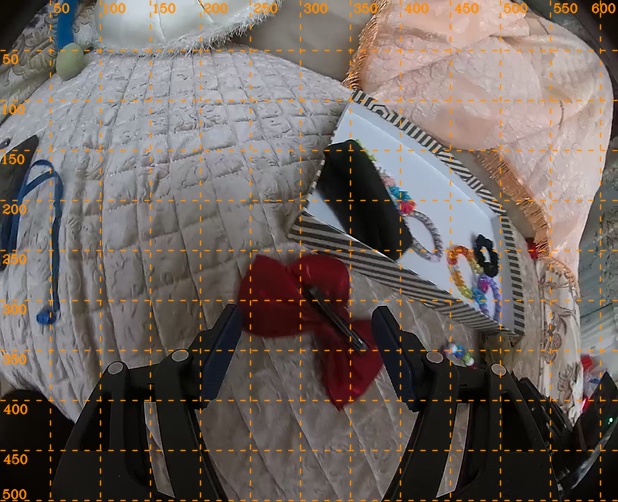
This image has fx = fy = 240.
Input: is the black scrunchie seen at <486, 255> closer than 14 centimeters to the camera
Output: no
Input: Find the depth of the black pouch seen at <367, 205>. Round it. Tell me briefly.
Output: In this image, the depth of the black pouch seen at <367, 205> is roughly 17 centimeters.
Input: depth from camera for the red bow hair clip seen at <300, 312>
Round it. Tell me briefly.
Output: The red bow hair clip seen at <300, 312> lies at roughly 14 centimeters from the camera.
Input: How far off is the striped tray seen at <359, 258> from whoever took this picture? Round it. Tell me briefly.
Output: From the viewpoint of this photo, the striped tray seen at <359, 258> is 16 centimeters away.
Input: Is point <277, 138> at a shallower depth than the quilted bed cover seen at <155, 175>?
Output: no
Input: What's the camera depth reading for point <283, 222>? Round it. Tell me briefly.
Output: Point <283, 222> has a depth from the camera of 18 centimeters.
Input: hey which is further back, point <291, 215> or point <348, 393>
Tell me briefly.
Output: In this photo, of point <291, 215> and point <348, 393>, the more distant one is point <291, 215>.
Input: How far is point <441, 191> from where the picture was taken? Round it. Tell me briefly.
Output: Point <441, 191> has a depth from the camera of 28 centimeters.
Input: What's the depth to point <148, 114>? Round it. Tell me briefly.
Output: Relative to the camera, point <148, 114> sits at a depth of 17 centimeters.
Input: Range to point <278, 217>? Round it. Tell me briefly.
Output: The distance from the camera to point <278, 217> is 18 centimeters.
